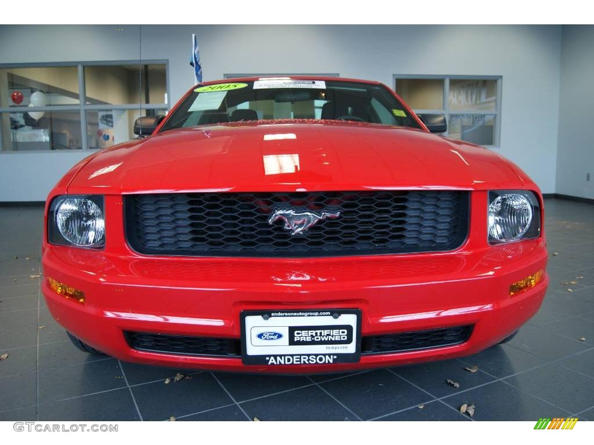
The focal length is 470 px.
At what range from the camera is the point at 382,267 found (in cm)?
141

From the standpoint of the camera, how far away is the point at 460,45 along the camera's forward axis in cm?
895

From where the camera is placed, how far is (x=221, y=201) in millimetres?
1476

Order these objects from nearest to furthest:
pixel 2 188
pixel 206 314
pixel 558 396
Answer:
pixel 206 314 → pixel 558 396 → pixel 2 188

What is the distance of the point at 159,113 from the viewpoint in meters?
8.95

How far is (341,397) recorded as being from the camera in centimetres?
172

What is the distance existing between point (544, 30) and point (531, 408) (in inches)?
377

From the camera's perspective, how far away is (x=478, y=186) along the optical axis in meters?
1.49

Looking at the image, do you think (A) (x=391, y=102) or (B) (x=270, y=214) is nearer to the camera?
(B) (x=270, y=214)

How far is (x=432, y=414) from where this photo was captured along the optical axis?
162 centimetres

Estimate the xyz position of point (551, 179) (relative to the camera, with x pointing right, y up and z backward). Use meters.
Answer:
(5.22, 0.88, -9.56)

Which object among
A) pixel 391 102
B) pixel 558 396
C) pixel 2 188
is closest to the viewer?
pixel 558 396

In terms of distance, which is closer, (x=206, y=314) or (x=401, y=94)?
(x=206, y=314)

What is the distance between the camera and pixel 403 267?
1415mm

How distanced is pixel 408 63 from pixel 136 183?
8.39 meters

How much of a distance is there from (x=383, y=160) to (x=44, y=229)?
120cm

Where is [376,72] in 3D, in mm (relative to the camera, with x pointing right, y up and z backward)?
(1509, 2848, -8836)

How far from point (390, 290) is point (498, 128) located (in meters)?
9.01

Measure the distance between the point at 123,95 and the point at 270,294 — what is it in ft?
27.9

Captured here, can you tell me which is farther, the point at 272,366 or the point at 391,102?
the point at 391,102

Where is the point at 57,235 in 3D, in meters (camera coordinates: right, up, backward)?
(-0.81, -0.04, -1.58)

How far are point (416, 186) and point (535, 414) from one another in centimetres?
93

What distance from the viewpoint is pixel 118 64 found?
862cm
